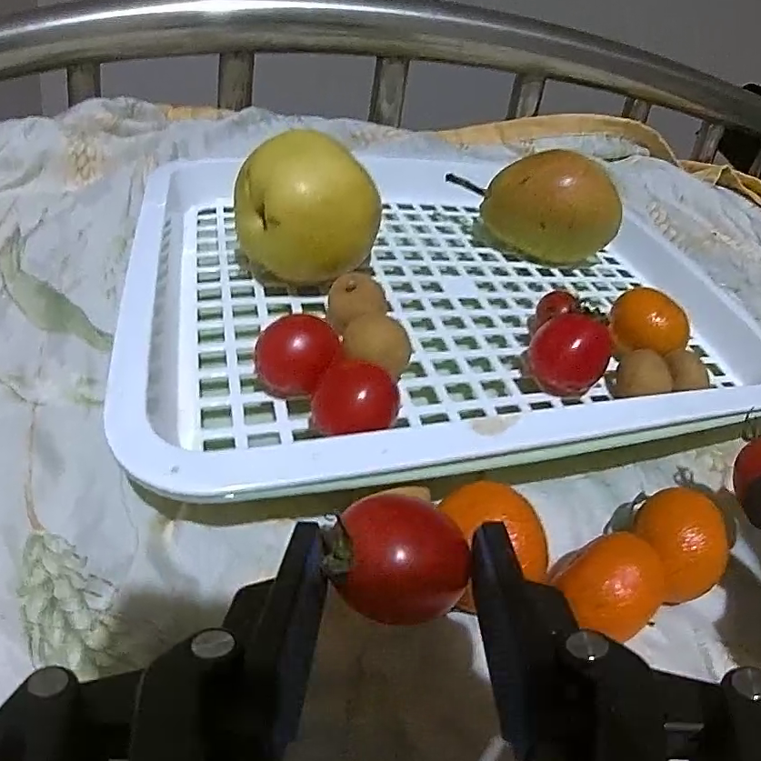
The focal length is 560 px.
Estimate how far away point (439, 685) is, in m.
0.140
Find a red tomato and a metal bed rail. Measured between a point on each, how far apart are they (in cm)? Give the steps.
Red tomato: at (403, 559), depth ≈ 10.8 cm
Metal bed rail: at (270, 17), depth ≈ 37.1 cm
Offset in the image plane ≈ 35.4 cm
Depth offset = 37.1 - 10.8 = 26.3 cm
Straight-line distance = √(offset in the image plane² + depth offset²) = √(35.4² + 26.3²) = 44.1 cm
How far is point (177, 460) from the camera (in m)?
0.145
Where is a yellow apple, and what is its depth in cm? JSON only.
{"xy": [306, 203], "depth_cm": 21.9}
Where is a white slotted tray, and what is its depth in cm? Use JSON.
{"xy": [152, 405], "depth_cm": 16.7}
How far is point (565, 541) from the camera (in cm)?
18.5
